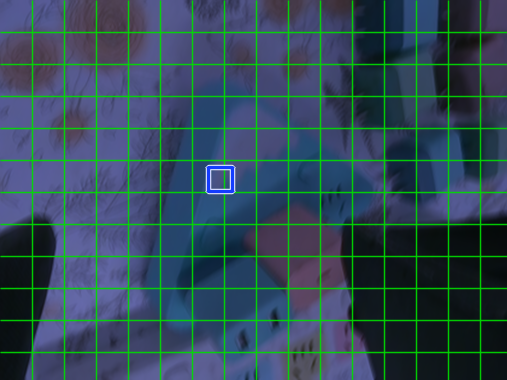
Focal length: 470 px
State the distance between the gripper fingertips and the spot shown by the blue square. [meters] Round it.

0.09 m.

